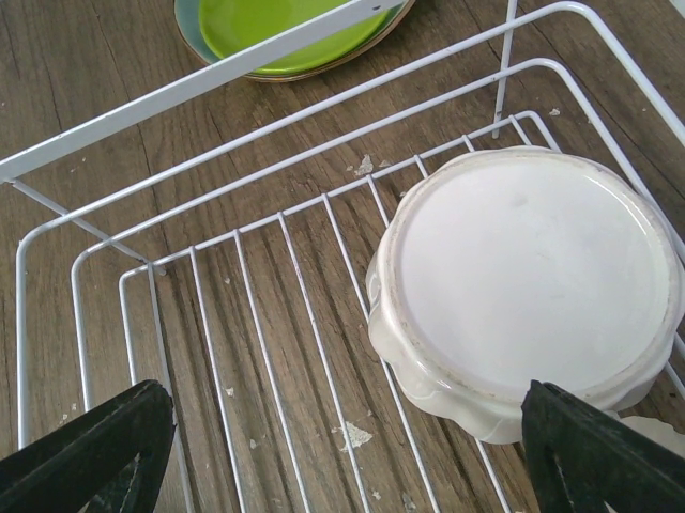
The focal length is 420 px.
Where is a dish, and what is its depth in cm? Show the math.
Location: (521, 267)
Opposite edges: (458, 424), (595, 164)
Size in the image = sqrt((595 - 458)^2 + (424 - 164)^2) = 294 px
Physical size ≈ 12.6 cm
Distance from the camera = focal length * physical size / size in the image = 420 * 12.6 / 294 = 18.0 cm
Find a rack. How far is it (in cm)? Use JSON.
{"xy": [317, 202], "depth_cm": 26.0}
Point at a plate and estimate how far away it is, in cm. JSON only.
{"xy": [231, 26], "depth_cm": 31.7}
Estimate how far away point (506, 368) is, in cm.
15.9
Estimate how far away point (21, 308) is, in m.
0.196
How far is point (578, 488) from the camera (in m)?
0.078
